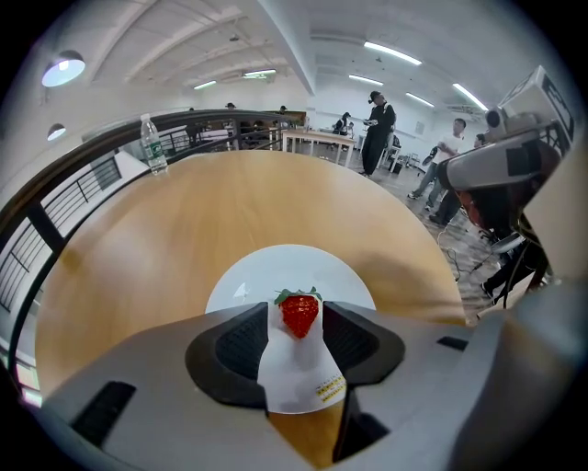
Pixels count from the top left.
Query: Assess if the spot at [368, 284] is at a larger distance from the camera than the spot at [273, 190].
Result: No
Query: I need to know: is the spot at [403, 190] nearer the camera than the spot at [223, 132] is?
Result: Yes
Query: Next: depth of the spot at [324, 127] minus depth of the spot at [300, 134]. Tell me briefly.
Result: Around 3.22 m, I think.
Query: How far is the spot at [403, 190] to the spot at [273, 190]? Tell me briefly.
Result: Around 3.58 m, point to point.
Query: Estimate, in the real 3D scene, the distance from the spot at [209, 295] to the spot at [223, 132]. Tell me briefly.
Result: Around 4.75 m, point to point.
Query: Distance of the spot at [209, 295] from camera < 0.06 m?
Result: No
